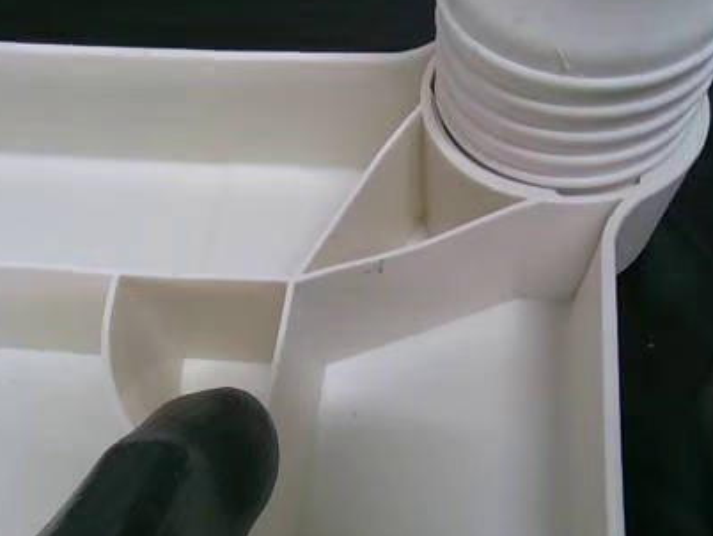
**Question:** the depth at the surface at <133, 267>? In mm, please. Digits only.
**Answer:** 190

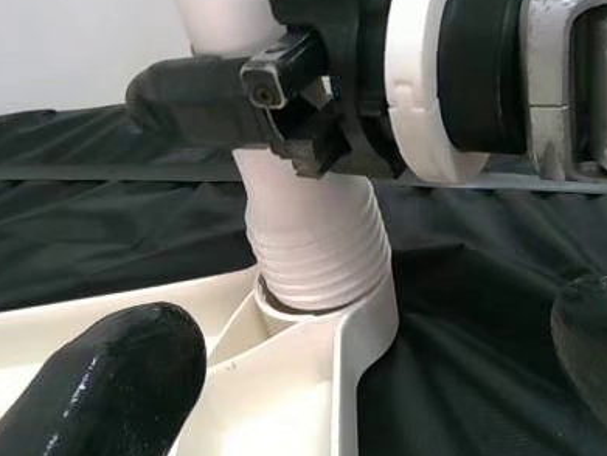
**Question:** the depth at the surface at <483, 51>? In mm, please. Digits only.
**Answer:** 138

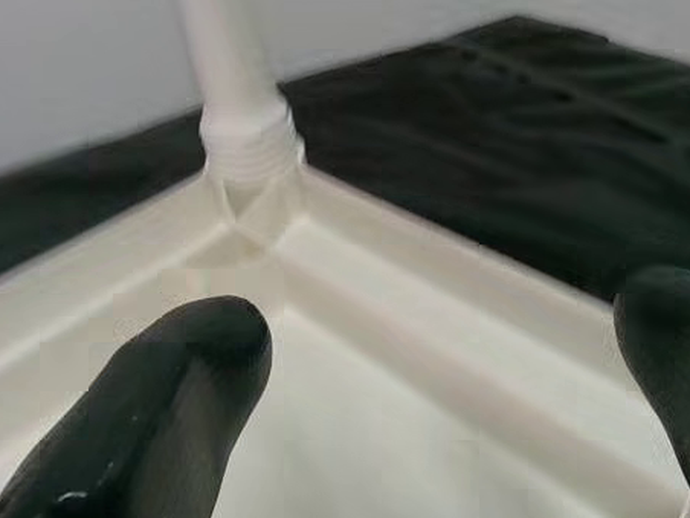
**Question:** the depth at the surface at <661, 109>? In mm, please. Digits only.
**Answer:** 387

